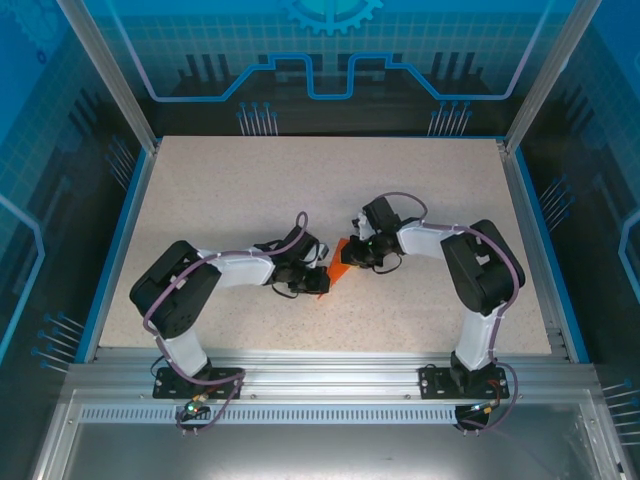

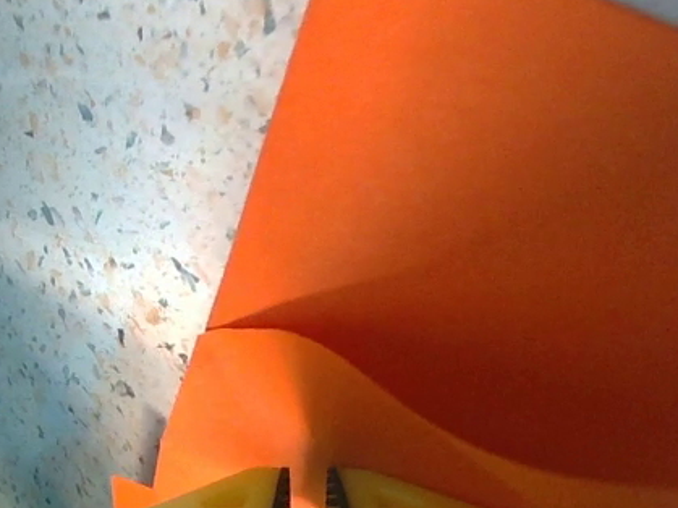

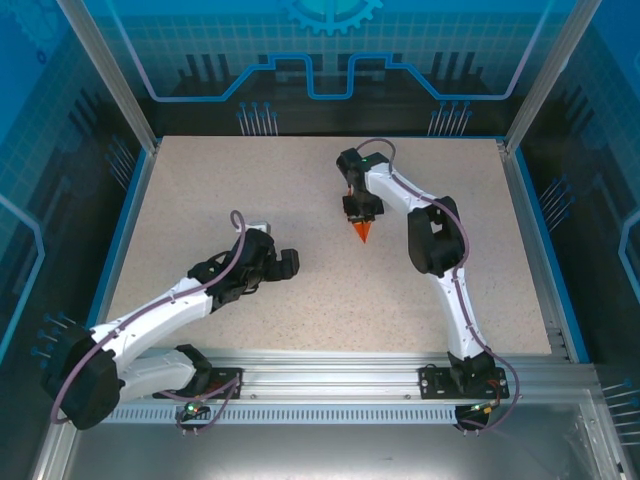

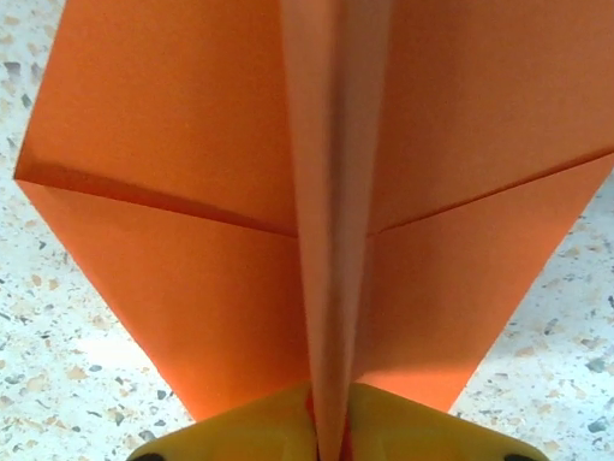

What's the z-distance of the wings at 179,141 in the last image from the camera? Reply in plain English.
The camera sees the wings at 179,141 in the last image at a depth of 7.7 centimetres.
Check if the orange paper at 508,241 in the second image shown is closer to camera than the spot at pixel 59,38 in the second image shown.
Yes
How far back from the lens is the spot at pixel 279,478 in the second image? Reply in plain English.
Seen from the camera, the spot at pixel 279,478 in the second image lies at a depth of 8.4 centimetres.
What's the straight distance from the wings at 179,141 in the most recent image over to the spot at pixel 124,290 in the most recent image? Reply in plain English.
distance from the wings at 179,141 in the most recent image to the spot at pixel 124,290 in the most recent image is roughly 3.0 centimetres
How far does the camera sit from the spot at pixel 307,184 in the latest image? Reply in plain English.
The photo places the spot at pixel 307,184 in the latest image at a depth of 7.8 centimetres.
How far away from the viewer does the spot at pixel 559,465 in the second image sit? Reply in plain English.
The photo places the spot at pixel 559,465 in the second image at a depth of 7.0 centimetres.
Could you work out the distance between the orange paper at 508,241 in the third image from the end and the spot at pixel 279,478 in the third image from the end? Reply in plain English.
The direct distance between the orange paper at 508,241 in the third image from the end and the spot at pixel 279,478 in the third image from the end works out to 4.4 centimetres.
